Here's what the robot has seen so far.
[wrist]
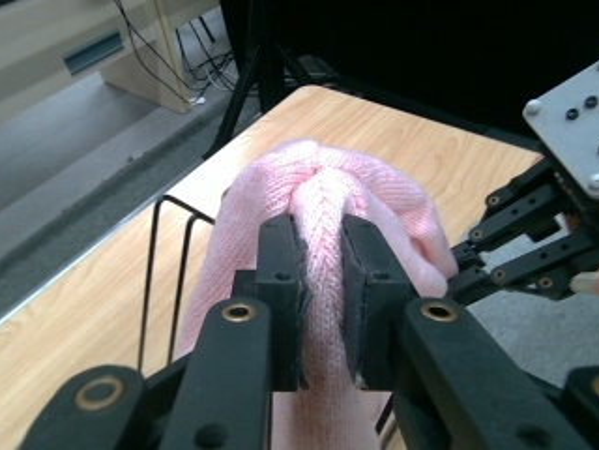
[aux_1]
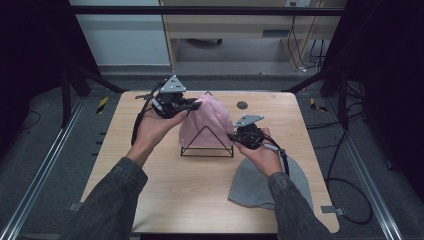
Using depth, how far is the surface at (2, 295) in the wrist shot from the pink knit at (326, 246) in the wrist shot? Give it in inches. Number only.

52.2

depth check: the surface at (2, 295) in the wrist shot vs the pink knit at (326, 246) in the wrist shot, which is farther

surface at (2, 295) in the wrist shot

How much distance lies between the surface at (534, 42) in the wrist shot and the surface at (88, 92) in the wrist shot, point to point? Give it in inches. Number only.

68.4

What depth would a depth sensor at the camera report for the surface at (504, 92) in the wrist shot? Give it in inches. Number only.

49.3

